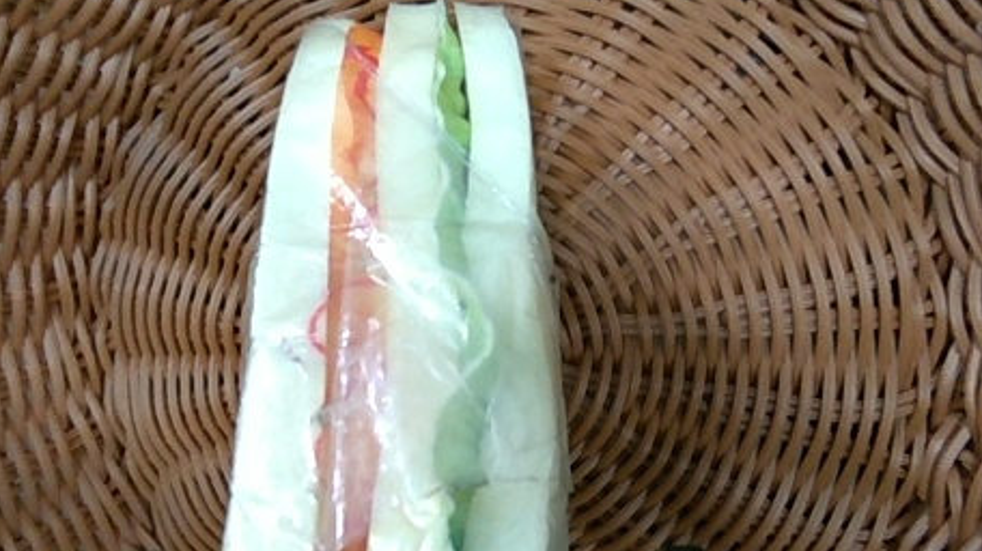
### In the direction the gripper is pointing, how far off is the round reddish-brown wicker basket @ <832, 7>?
0.032 m

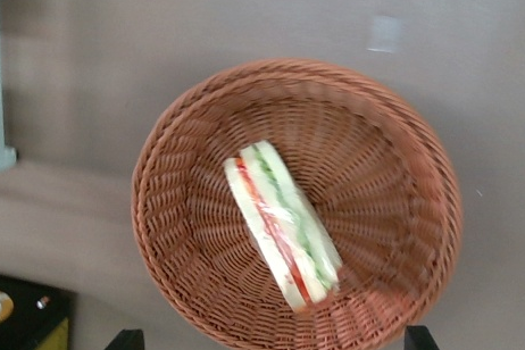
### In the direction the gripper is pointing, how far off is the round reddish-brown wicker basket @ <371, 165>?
0.258 m

